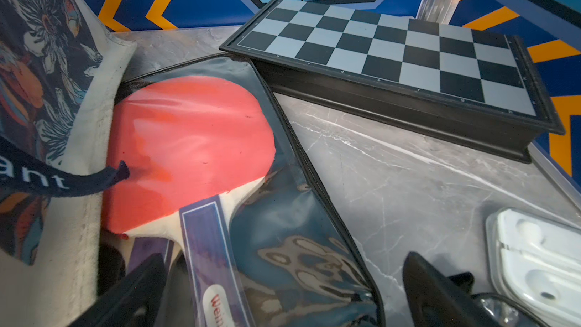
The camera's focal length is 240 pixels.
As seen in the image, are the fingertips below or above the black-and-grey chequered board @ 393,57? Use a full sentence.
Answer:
In the image, the fingertips are below the black-and-grey chequered board @ 393,57.
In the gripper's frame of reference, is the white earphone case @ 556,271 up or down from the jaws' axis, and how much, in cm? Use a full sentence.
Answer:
In the end effector's frame, the vertical correction needed to align with the white earphone case @ 556,271 is 5.2 cm down.
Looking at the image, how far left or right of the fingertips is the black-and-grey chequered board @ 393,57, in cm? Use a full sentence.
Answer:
The left/right displacement of the black-and-grey chequered board @ 393,57 relative to the tool tip is 11.6 cm to the right.
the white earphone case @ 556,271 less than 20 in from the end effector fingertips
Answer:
Yes
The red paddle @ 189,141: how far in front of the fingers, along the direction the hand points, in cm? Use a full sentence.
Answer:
Depth-wise, along the approach, the red paddle @ 189,141 lies in front of the fingers by 11.5 cm.
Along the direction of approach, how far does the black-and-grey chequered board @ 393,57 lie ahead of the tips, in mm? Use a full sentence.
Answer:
The forward distance from the fingertips along the tool axis to the black-and-grey chequered board @ 393,57 is 203 mm.
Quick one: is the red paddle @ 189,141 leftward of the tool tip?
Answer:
Yes
